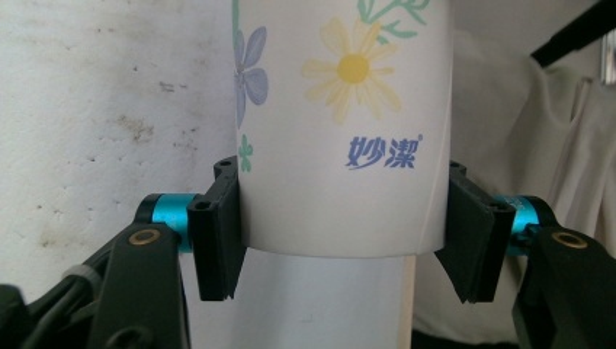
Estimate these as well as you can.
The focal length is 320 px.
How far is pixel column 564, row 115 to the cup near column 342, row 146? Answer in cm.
About 40.3 cm

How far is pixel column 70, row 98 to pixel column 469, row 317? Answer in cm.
About 42.5 cm

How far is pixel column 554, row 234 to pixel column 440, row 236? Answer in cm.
About 2.2 cm

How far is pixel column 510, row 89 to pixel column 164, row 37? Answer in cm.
About 35.9 cm

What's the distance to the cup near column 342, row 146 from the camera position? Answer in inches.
About 2.2 in

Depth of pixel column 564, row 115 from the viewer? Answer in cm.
About 34.4 cm

